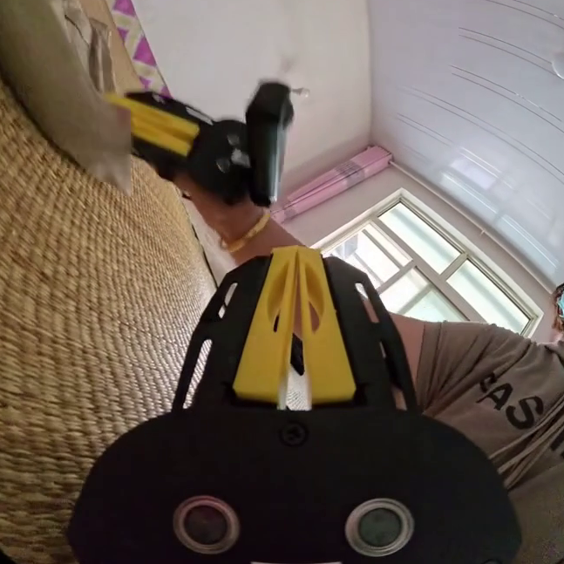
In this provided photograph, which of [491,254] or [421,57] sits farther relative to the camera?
[491,254]

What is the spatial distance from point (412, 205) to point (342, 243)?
1.203 meters

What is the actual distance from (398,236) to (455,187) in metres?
1.023

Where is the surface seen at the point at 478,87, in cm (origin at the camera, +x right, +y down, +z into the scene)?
(183.4, -175.8, 134.2)

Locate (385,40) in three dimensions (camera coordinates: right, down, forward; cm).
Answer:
(115.3, -272.0, 175.9)

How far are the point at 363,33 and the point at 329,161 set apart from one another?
6.149 feet

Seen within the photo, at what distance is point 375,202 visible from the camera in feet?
10.301

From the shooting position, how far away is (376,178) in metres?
3.284

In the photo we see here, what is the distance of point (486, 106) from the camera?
55.49 inches

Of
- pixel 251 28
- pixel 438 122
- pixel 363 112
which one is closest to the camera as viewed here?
pixel 251 28

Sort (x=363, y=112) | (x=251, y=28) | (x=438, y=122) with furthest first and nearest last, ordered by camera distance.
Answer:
(x=363, y=112) → (x=438, y=122) → (x=251, y=28)

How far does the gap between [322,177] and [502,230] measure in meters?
2.537

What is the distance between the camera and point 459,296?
2506 mm

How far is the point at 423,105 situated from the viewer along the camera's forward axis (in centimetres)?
209.3

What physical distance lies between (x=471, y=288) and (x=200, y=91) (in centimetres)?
376.6

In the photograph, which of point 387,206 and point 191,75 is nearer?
point 191,75

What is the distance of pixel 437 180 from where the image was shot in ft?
8.992

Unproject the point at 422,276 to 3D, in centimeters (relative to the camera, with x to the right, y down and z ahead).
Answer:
(176.2, -2.7, 280.2)

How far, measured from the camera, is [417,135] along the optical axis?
2.502 meters

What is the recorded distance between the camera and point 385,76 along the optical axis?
7.217ft

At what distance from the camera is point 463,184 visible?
2.368 m

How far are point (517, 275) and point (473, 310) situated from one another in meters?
0.743
